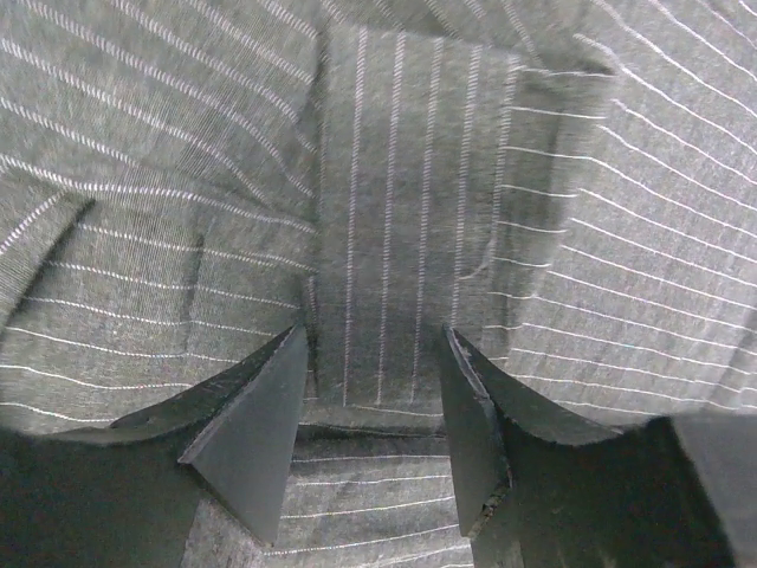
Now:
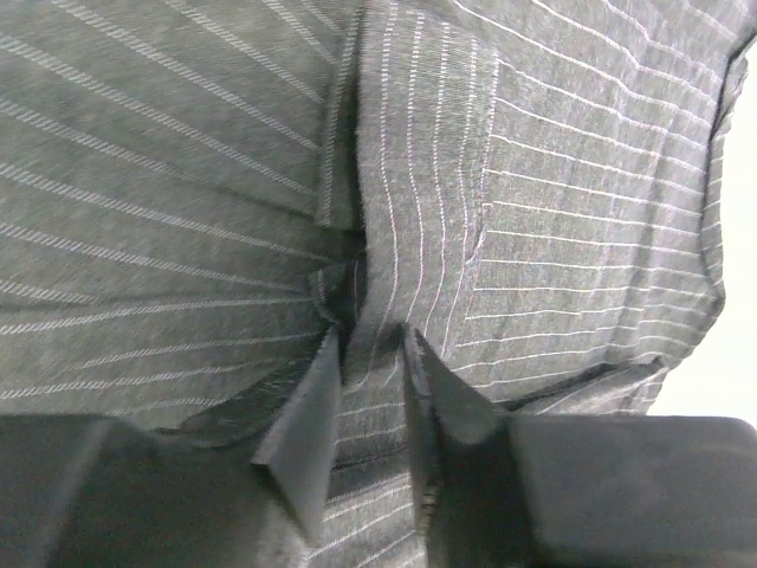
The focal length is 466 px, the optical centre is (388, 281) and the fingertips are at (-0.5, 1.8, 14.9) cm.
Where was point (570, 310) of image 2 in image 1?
[671, 354]
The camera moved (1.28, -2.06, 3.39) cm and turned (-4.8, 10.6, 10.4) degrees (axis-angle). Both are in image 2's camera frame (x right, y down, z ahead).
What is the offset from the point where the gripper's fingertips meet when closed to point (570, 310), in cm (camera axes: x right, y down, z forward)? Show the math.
In image 1: (671, 354)
Lens distortion: small
With the camera's turn undone = (671, 354) rotated by (4.8, -10.6, -10.4) degrees = (567, 270)
Parallax in y = 270 − 310 = -40 px
Pixels from centre = 270 − 281 = -11 px
Depth = (focal length × move down − pixels from centre × move ahead) ÷ parallax = (466 × (-2.06) − (-11) × 3.39) ÷ (-40) = (-959.96 − (-37.29)) ÷ (-40) = -922.67 ÷ (-40) = 23.1 cm
Right of the camera = (x − centre x) × depth ÷ focal length = (570 − 388) × 23.1 ÷ 466 = 9.0 cm
Down from the camera = (y − centre y) × depth ÷ focal length = (310 − 281) × 23.1 ÷ 466 = 1.4 cm
Offset = (right, down, depth) − fingertips = (9.0, 1.4, 23.1) − (-0.5, 1.8, 14.9) = (9.5, -0.4, 8.2) cm
If I closed now, would that point be between the fingertips? no
